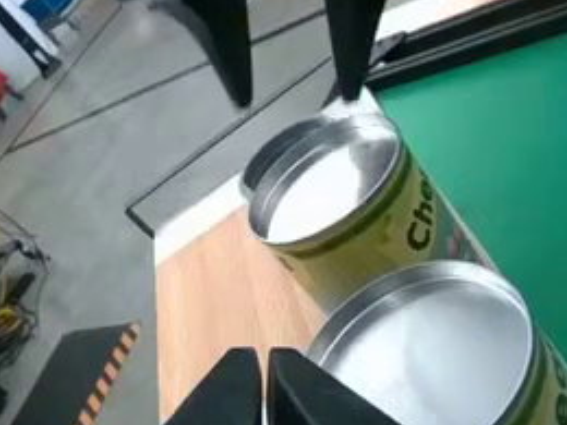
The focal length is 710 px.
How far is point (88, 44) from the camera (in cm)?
601.0
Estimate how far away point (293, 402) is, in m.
0.085
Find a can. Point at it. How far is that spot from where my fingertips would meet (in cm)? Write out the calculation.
Where the fingertips would meet: at (264, 378), depth ≈ 11.0 cm
Can: at (350, 212), depth ≈ 24.3 cm
Forward = object depth − fingertip depth = 24.3 − 11.0 = 13.3 cm
Right of the fingertips ≈ 4.2 cm
Down from the fingertips ≈ -3.4 cm
Distance = √(forward² + right² + down²) = √(13.3² + 4.2² + (-3.4)²) = 14.4 cm
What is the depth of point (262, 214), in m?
0.282
